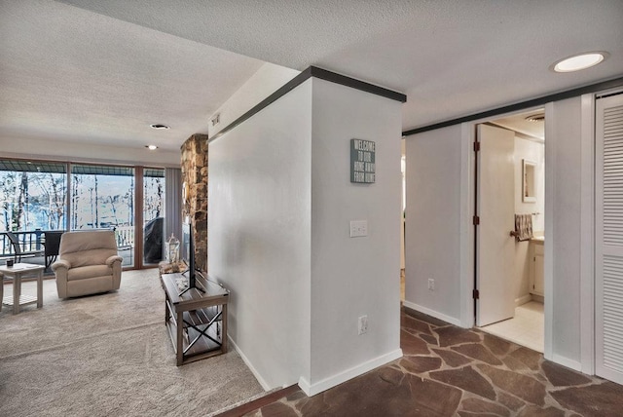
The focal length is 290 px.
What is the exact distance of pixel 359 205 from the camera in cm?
218

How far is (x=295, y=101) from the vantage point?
82.0 inches

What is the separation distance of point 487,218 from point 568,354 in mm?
1312

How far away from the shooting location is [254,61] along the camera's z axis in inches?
95.3

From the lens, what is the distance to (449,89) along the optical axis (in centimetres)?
234

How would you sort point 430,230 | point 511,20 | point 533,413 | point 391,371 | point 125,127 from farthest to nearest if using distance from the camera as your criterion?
point 125,127 > point 430,230 > point 391,371 > point 533,413 > point 511,20

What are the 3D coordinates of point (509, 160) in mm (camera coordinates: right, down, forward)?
(2234, -543, 3324)

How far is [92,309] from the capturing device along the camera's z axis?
4070 millimetres

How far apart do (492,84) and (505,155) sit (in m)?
1.33

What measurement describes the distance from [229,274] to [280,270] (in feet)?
4.28

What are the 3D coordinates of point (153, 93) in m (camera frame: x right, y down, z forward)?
(-1.63, -1.19, 3.04)

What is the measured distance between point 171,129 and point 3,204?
3.65 meters

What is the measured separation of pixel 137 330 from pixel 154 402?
145cm

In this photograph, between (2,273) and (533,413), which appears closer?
(533,413)

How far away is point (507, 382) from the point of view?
2.10m

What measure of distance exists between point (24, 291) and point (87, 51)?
493 centimetres

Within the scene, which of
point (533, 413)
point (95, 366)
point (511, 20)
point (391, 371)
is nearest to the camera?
point (511, 20)

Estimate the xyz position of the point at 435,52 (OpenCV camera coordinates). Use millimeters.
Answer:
(741, -933, 1760)

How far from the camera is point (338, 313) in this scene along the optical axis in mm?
2066

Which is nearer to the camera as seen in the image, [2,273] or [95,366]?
[95,366]

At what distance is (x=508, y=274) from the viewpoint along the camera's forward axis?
3330mm

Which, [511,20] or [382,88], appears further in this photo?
[382,88]

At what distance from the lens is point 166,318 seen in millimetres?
3518
